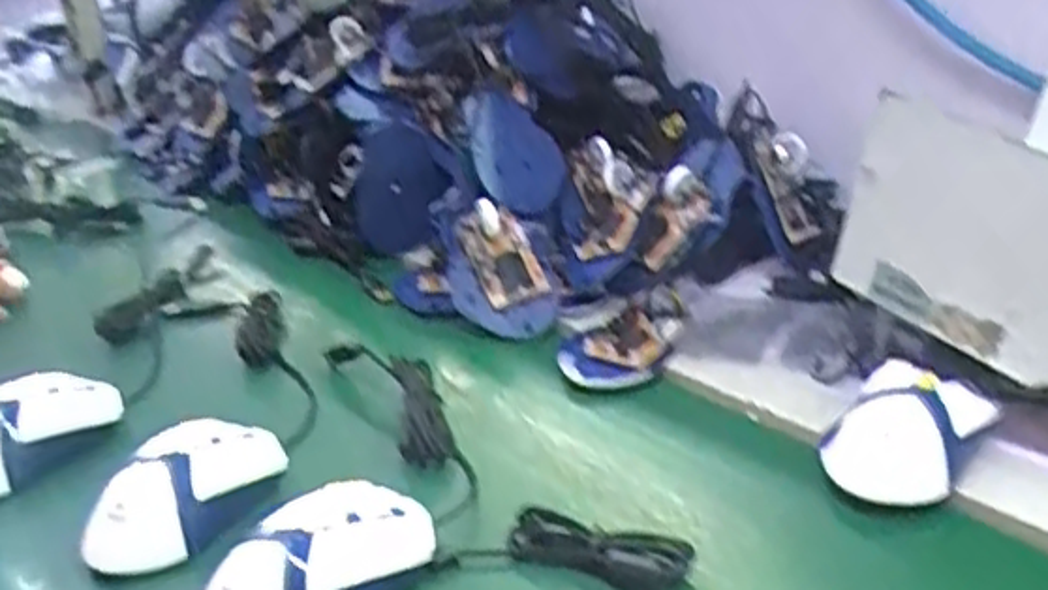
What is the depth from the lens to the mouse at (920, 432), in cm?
58.1
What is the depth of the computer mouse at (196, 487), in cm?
59.7
